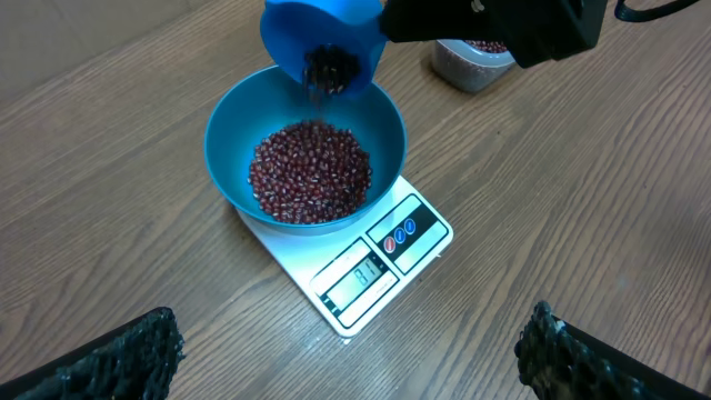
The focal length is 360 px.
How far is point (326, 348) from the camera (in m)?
0.32
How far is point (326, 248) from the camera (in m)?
0.34
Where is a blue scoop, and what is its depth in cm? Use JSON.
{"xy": [304, 23], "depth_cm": 23.9}
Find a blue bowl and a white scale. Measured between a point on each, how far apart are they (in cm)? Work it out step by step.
Blue bowl: pixel (264, 105), depth ≈ 35.1 cm
White scale: pixel (351, 266), depth ≈ 33.8 cm
Offset in the image plane ≈ 17.6 cm
Depth offset = 35.1 - 33.8 = 1.3 cm
Distance = sqrt(offset in the image plane^2 + depth offset^2) = sqrt(17.6^2 + 1.3^2) = 17.6 cm
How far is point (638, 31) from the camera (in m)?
0.55
